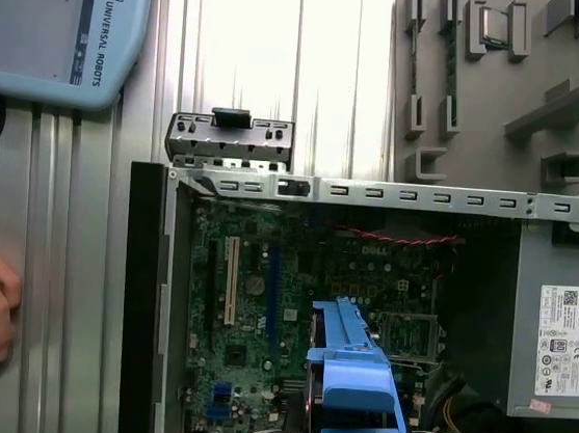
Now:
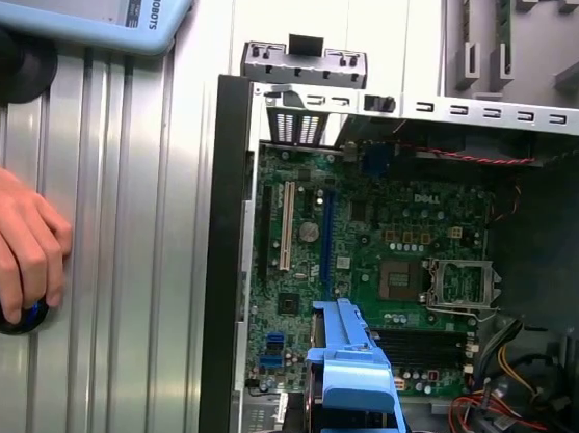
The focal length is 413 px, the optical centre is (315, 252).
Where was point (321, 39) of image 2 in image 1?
[247, 113]
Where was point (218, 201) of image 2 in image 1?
[132, 287]
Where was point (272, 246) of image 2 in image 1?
[218, 300]
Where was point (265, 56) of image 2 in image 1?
[190, 130]
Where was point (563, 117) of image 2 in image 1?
[481, 199]
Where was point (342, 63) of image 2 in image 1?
[268, 136]
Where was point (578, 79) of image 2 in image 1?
[527, 129]
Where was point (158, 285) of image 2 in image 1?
[108, 335]
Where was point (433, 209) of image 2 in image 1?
[381, 261]
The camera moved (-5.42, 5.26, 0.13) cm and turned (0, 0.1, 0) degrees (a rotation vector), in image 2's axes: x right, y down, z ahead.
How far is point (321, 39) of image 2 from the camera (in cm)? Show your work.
Same point in image 1: (247, 113)
Lens distortion: small
Corrected for the turn = (247, 113) rotated by (0, -0.1, 0) degrees = (246, 113)
Parallax in x = 246 − 321 = -75 px
Pixels from centre = 246 − 315 = -69 px
Depth = (focal length × move right − pixels from centre × move ahead) / parallax = (413 × (-5.42) − (-69) × 0.13) / (-75) = (-2238.46 − (-8.97)) / (-75) = -2229.49 / (-75) = 29.7 cm
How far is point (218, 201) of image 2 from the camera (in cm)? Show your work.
Same point in image 1: (132, 287)
Lens distortion: small
Corrected for the turn = (132, 287) rotated by (0, -0.1, 0) degrees = (131, 287)
Parallax in x = 131 − 218 = -87 px
Pixels from centre = 131 − 315 = -184 px
Depth = (focal length × move right − pixels from centre × move ahead) / parallax = (413 × (-5.42) − (-184) × 0.13) / (-87) = (-2238.46 − (-23.92)) / (-87) = -2214.54 / (-87) = 25.5 cm
